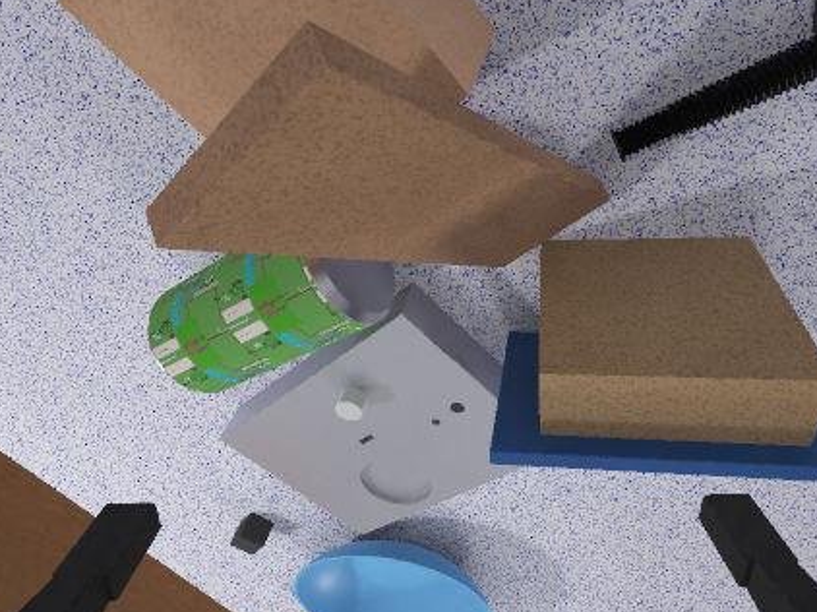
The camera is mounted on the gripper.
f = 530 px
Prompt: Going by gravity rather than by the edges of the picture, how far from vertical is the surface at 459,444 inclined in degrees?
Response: roughly 90 deg

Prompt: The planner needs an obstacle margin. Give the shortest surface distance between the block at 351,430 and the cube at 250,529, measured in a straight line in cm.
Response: roughly 10.9 cm

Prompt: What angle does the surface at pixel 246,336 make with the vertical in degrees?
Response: roughly 86 deg

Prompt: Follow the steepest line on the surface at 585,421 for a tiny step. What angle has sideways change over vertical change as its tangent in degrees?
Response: roughly 90 deg

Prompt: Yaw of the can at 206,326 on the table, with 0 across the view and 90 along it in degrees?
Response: roughly 36 deg

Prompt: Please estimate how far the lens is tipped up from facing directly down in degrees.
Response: roughly 40 deg

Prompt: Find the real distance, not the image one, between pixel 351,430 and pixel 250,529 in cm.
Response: roughly 20.8 cm

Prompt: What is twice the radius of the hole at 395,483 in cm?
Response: roughly 5.1 cm

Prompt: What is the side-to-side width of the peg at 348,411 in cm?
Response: roughly 1.6 cm

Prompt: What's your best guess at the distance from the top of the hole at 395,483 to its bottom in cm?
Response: roughly 0.4 cm

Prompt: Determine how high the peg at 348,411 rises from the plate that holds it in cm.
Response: roughly 1.2 cm

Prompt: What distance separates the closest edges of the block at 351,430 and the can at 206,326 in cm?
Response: roughly 0.8 cm

